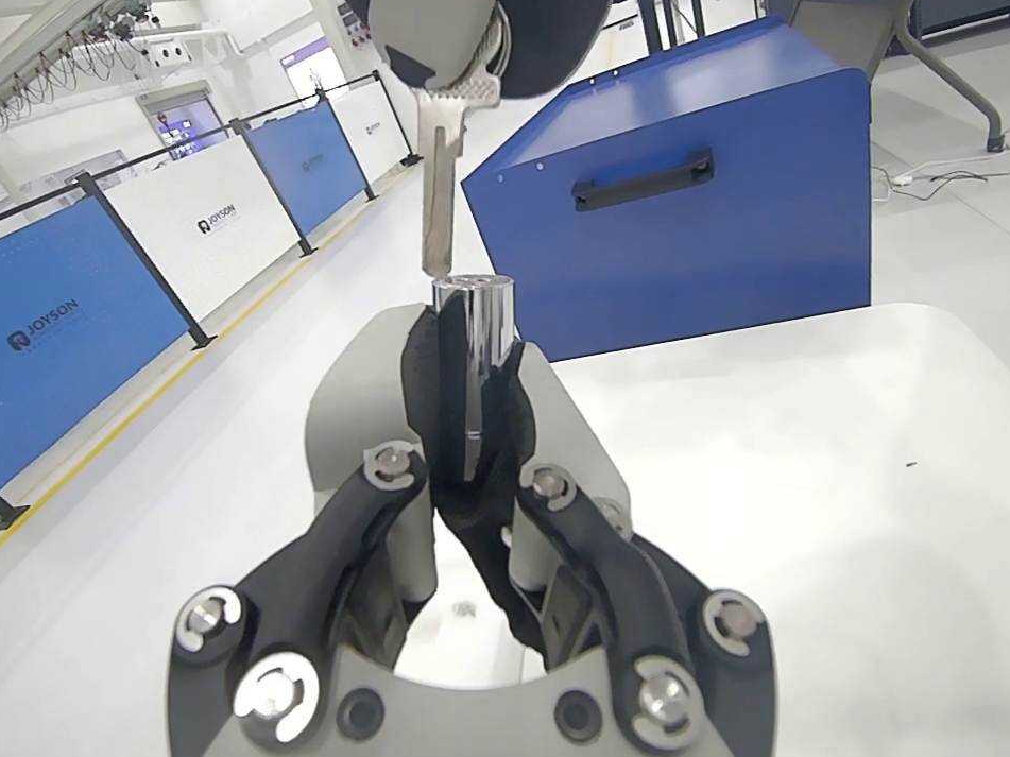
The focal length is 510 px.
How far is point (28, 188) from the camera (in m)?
4.523
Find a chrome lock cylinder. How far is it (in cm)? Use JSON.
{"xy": [476, 340], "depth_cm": 12.2}
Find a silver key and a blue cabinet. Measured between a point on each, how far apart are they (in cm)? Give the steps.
Silver key: at (434, 182), depth ~ 12.1 cm
Blue cabinet: at (675, 190), depth ~ 52.5 cm
Gap across the image ~ 25.5 cm
Depth gap = 52.5 - 12.1 = 40.4 cm
Straight-line distance = sqrt(gap across the image**2 + depth gap**2) = sqrt(25.5**2 + 40.4**2) = 47.8 cm
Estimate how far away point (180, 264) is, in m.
3.366
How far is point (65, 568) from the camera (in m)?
1.763
